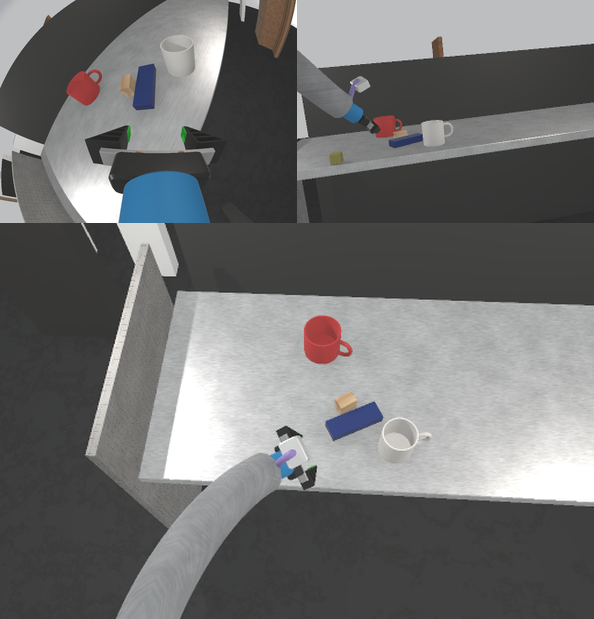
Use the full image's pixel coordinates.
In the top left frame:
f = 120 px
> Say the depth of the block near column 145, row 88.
Approximately 26.6cm
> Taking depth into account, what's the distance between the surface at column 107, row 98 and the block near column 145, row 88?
Approximately 13.4cm
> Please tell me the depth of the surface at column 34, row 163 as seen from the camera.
Approximately 31.5cm
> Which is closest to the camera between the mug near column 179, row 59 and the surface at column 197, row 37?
The mug near column 179, row 59
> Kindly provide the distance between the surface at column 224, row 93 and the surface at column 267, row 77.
Approximately 68.3cm
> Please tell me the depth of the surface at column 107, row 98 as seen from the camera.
Approximately 33.2cm
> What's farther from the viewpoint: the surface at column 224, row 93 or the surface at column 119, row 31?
The surface at column 224, row 93
